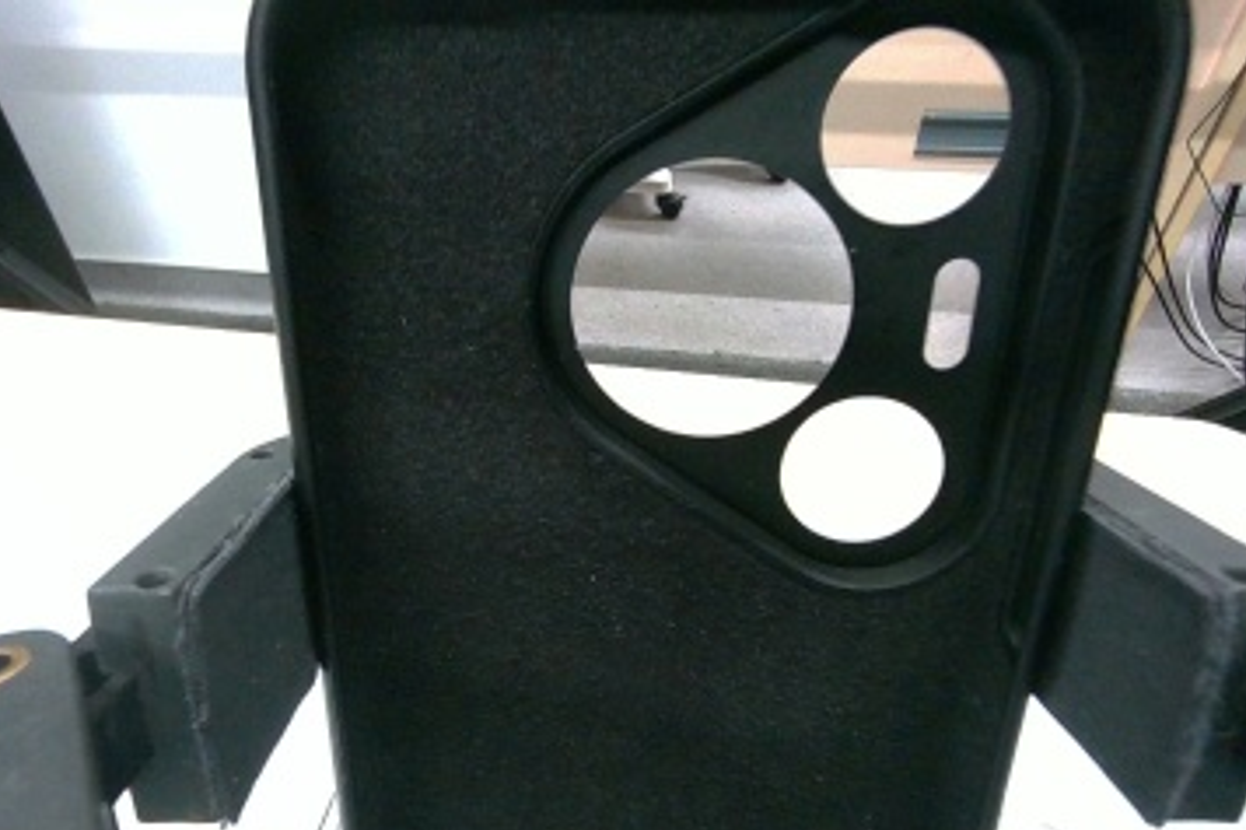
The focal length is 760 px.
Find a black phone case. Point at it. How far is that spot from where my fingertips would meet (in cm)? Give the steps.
Where the fingertips would meet: at (646, 464), depth ≈ 11.2 cm
Black phone case: at (631, 663), depth ≈ 8.1 cm
Forward = object depth − fingertip depth = 8.1 − 11.2 = -3.1 cm
Right of the fingertips ≈ -0.4 cm
Down from the fingertips ≈ 2.0 cm
Straight-line distance = √(forward² + right² + down²) = √((-3.1)² + (-0.4)² + 2.0²) = 3.7 cm
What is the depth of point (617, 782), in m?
0.084
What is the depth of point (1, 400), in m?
0.309
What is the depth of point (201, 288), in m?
1.565
